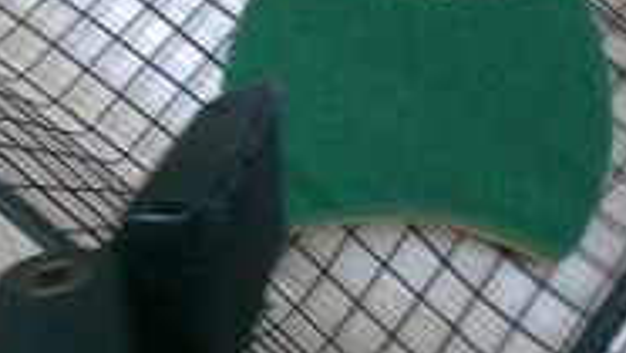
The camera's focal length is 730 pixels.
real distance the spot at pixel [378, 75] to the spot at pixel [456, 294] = 6.5 centimetres
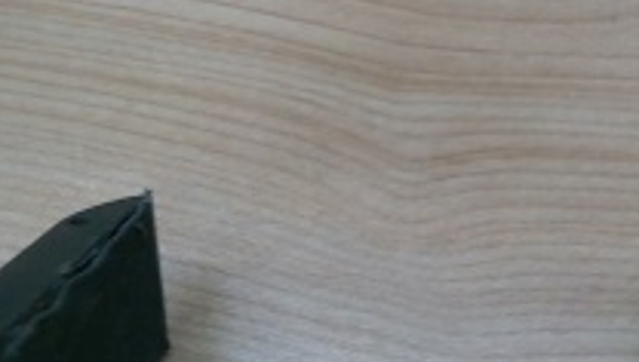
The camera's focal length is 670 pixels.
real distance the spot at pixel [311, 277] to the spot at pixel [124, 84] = 5.2 centimetres
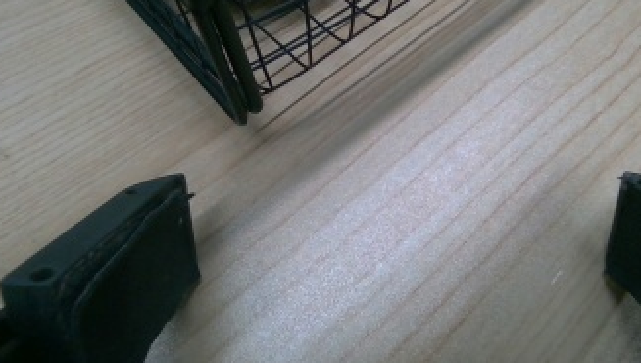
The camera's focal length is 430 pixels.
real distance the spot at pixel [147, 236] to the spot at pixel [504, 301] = 7.3 centimetres
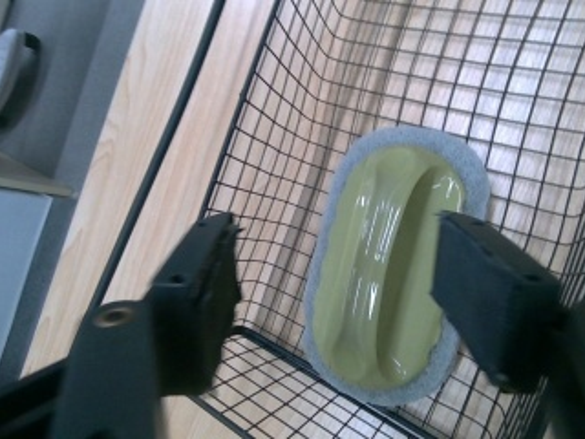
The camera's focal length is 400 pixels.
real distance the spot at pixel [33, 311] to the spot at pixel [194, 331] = 151.3 centimetres
